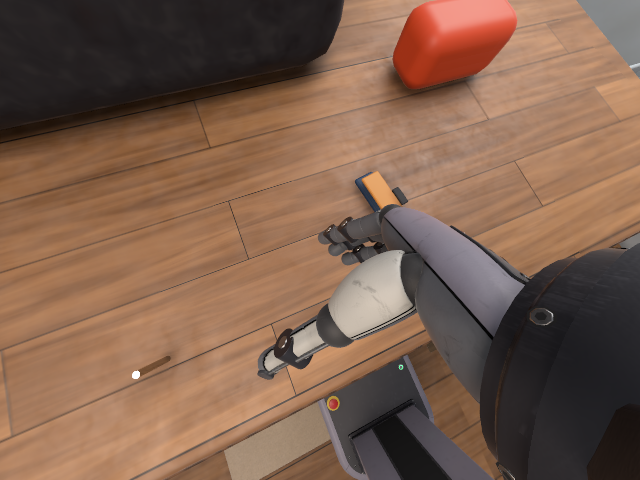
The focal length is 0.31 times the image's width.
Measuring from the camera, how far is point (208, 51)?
401 millimetres

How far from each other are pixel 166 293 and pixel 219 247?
12.1cm

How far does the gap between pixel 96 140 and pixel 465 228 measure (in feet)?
2.666

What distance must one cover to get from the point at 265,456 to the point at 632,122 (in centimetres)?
174.9

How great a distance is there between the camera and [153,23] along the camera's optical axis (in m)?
0.339

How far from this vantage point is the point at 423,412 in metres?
0.860

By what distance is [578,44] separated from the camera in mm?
712

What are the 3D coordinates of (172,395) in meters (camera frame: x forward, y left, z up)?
(0.375, 0.246, -0.259)

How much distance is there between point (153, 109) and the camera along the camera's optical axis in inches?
19.43

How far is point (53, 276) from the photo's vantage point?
0.396 metres

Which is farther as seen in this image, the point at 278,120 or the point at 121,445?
the point at 278,120

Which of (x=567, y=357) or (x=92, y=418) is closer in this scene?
(x=567, y=357)

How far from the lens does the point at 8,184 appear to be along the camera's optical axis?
42.3 centimetres

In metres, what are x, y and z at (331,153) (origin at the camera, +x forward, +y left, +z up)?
(0.518, -0.027, 0.199)

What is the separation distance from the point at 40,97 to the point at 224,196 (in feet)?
1.031

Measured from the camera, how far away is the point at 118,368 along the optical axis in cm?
37.5

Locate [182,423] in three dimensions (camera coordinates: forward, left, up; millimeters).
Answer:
(367, 225, -300)

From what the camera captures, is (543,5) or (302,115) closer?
(302,115)

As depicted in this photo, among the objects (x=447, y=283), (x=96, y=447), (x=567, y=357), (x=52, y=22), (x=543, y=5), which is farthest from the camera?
(x=543, y=5)

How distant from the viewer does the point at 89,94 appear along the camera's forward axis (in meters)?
0.396

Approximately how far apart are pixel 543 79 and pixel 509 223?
0.495 m

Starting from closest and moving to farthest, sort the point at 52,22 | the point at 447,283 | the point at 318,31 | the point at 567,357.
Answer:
the point at 567,357
the point at 447,283
the point at 52,22
the point at 318,31

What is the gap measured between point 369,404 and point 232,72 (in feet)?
3.605
